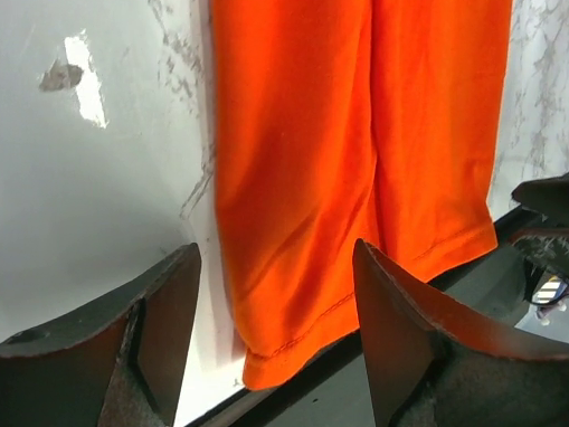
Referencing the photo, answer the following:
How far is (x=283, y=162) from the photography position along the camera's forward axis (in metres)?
0.153

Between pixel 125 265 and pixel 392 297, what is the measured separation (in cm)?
8.3

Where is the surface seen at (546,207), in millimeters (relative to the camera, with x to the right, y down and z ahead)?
(155, -4, 260)

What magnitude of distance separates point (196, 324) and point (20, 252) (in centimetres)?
6.9

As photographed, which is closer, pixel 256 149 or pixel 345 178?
pixel 256 149

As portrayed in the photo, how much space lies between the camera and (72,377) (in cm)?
6.1

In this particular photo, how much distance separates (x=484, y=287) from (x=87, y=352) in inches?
13.46

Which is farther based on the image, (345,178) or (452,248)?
(452,248)

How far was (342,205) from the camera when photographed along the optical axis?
0.176 m

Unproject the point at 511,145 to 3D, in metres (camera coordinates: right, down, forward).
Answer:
(0.160, -0.048, 0.308)

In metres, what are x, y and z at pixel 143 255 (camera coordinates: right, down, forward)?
(-0.045, 0.013, 0.140)

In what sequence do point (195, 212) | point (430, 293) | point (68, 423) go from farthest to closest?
point (195, 212) > point (430, 293) > point (68, 423)

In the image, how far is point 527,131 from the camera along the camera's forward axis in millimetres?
319

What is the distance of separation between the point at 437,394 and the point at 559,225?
0.241 m

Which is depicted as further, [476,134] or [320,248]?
[476,134]

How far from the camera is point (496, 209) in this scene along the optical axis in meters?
0.324

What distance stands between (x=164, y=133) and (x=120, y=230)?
1.27 inches

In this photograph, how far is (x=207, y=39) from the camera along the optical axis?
131 millimetres

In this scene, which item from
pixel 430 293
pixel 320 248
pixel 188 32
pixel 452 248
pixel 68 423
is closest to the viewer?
pixel 68 423

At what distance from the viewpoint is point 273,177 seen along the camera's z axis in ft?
0.503

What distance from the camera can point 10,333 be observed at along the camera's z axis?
120 millimetres

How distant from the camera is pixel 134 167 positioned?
5.05 inches

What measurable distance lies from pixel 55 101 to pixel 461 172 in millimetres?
208
